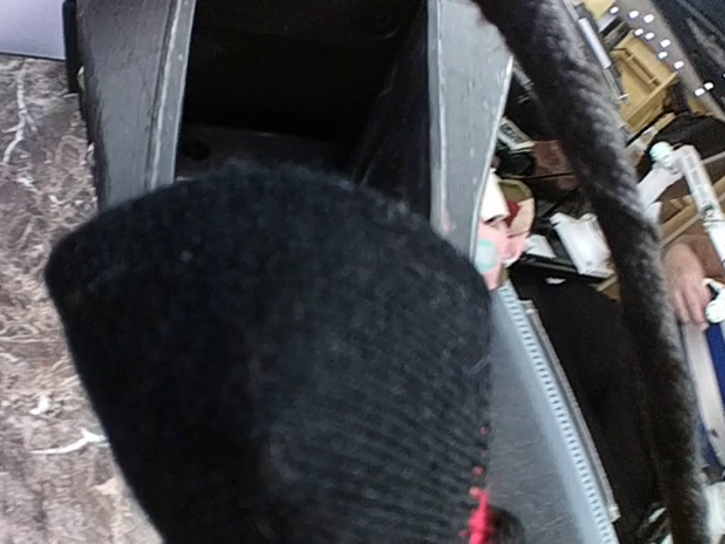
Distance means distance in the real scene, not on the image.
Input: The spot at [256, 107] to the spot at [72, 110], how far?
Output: 49.0 cm
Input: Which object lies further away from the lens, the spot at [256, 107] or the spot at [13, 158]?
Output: the spot at [13, 158]
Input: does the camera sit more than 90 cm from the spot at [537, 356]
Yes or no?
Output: no
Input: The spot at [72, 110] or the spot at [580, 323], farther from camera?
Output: the spot at [580, 323]
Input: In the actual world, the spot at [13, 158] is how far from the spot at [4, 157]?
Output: 0.9 cm
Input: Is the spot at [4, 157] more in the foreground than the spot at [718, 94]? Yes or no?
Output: yes
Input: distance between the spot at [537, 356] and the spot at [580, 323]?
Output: 22.3 cm
